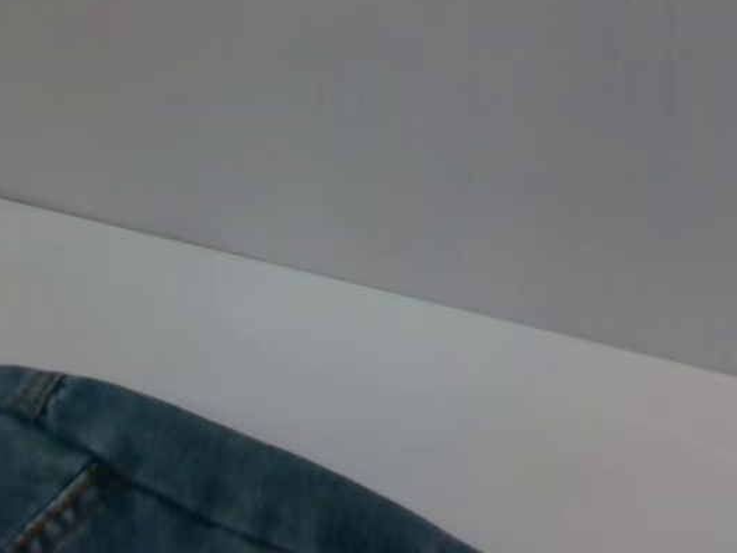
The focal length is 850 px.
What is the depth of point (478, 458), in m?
0.331
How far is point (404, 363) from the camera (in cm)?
38.8
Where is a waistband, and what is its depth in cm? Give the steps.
Position in the image: (237, 482)
Edge pixels: (176, 504), (205, 421)
Apparent size = √((205 - 176)² + (504 - 421)²) = 88 px
True size ≈ 3.4 cm
Depth = focal length × true size / apparent size = 850 × 3.4 / 88 = 32.8 cm
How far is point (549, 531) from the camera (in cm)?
29.7
